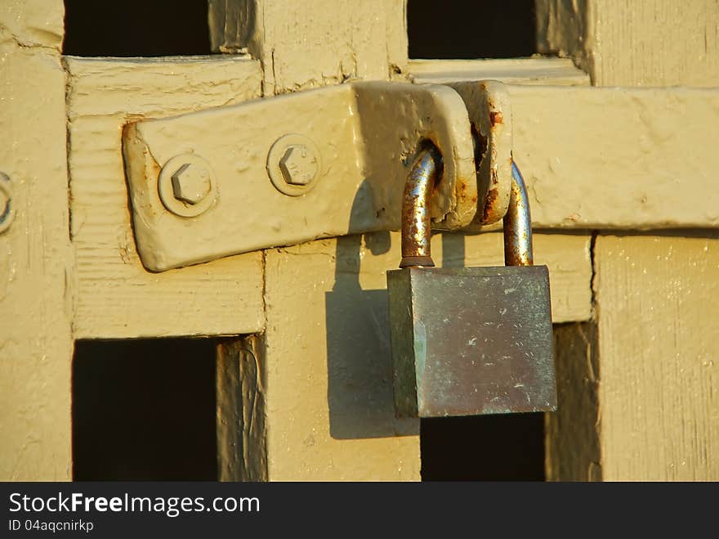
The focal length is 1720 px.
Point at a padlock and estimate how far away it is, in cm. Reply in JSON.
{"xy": [468, 317], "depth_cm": 55.3}
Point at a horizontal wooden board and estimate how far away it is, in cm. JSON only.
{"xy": [109, 211], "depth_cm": 56.7}
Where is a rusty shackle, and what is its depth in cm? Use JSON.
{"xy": [422, 220], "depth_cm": 55.8}
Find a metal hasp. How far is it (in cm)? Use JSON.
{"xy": [312, 166], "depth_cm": 58.6}
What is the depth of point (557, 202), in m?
0.608
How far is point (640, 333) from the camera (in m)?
0.637
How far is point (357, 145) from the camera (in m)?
0.598
